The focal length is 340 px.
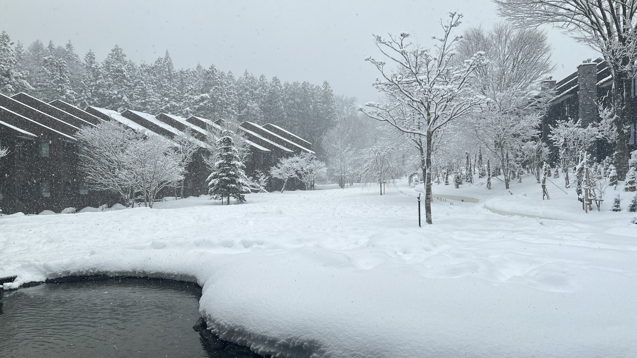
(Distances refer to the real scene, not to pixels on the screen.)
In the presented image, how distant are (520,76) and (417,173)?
20.6 metres

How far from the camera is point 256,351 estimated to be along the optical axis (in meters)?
4.91

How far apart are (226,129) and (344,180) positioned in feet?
95.6

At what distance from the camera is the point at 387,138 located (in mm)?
29047

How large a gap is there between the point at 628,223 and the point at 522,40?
65.0 ft

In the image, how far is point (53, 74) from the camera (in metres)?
43.7

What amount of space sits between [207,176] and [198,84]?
2579 cm

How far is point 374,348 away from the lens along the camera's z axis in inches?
158

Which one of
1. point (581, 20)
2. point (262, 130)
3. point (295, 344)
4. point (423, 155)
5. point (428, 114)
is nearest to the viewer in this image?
point (295, 344)

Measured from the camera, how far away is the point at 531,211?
13.5 meters

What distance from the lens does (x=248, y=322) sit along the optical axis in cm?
507

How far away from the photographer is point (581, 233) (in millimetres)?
8859

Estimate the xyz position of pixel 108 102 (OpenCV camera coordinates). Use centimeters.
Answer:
(-2800, -1022, 4566)

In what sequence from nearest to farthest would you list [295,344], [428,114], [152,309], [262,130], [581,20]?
[295,344], [152,309], [428,114], [581,20], [262,130]

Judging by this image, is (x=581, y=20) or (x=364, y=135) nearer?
(x=581, y=20)

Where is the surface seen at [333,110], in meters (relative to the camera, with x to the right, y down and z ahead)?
(2.84, -13.30, 66.12)

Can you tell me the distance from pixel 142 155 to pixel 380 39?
1843 centimetres

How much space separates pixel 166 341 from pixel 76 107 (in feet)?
105

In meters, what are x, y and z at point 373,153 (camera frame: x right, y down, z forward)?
(4.66, -2.16, 28.89)

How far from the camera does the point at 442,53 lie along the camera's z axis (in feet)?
38.7

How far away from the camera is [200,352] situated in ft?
17.4

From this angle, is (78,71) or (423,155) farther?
(78,71)

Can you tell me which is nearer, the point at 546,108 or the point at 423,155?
the point at 423,155
